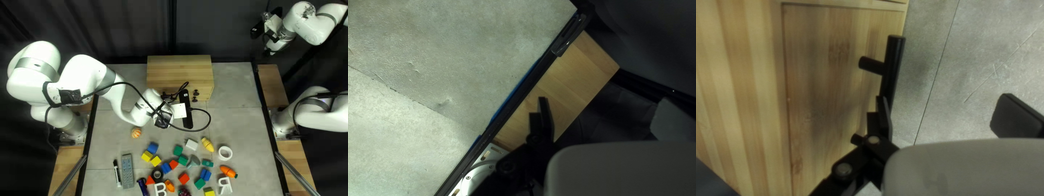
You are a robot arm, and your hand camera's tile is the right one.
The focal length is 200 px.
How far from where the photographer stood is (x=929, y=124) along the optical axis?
23.7 cm

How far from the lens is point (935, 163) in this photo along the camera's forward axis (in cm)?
7.3

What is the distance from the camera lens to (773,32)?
0.274ft

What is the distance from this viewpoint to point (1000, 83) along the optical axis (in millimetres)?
188

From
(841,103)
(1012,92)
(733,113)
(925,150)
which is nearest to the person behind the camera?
(925,150)

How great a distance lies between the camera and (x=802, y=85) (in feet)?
0.355

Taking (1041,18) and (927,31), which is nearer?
(1041,18)

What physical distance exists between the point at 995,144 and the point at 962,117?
0.472ft

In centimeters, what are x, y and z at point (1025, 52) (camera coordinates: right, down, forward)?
(13.7, -4.1, 17.0)

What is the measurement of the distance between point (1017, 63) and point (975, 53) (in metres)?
0.035

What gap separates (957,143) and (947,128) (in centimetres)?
15.6

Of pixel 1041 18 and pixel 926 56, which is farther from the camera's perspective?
pixel 926 56

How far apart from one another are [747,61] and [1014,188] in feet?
0.400

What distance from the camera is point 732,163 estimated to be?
6.06 inches

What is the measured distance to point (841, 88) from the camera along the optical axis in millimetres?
146

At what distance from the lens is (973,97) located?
0.204 meters

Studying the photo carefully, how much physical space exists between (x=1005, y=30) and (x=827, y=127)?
0.574 feet

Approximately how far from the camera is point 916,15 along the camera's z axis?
0.676 feet

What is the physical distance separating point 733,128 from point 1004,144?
15.6 cm

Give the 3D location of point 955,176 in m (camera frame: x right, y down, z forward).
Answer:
(0.030, 0.027, 0.068)

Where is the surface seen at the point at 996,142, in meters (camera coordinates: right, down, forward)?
(0.053, 0.018, 0.082)

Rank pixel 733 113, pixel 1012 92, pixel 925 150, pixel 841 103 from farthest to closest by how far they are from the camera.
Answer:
pixel 1012 92, pixel 841 103, pixel 733 113, pixel 925 150

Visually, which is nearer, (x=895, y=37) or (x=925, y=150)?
(x=925, y=150)
